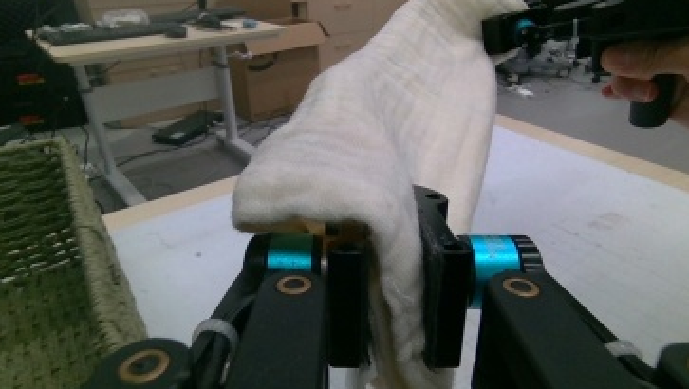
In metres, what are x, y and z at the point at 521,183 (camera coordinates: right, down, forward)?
(0.219, -0.014, 0.512)

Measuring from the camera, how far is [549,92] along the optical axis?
10.128 feet

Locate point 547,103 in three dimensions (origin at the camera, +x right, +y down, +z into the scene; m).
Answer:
(1.408, -0.632, 2.867)

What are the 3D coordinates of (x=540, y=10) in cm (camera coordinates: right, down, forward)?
(12.5, -11.8, 26.5)

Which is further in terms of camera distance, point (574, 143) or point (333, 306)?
point (574, 143)

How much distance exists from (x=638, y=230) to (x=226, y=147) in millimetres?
1950

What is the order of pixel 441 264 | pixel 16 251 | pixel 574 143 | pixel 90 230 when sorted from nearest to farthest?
1. pixel 441 264
2. pixel 90 230
3. pixel 16 251
4. pixel 574 143

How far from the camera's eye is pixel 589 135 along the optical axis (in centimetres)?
236.6

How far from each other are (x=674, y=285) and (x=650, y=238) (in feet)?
0.236

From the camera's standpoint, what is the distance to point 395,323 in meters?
0.089

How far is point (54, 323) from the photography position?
305 millimetres

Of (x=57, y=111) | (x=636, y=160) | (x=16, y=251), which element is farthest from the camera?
(x=57, y=111)

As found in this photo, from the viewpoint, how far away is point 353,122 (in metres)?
0.134

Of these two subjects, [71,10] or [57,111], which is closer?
[71,10]

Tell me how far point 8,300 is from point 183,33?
131.0cm

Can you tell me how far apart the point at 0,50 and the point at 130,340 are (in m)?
2.853

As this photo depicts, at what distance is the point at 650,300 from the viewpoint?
13.32 inches

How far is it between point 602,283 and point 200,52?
2179mm

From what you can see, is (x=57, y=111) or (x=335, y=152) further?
(x=57, y=111)

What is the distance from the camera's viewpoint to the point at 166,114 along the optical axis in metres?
2.467

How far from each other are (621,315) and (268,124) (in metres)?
2.325

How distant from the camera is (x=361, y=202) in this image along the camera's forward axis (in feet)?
0.289

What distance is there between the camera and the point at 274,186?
93mm
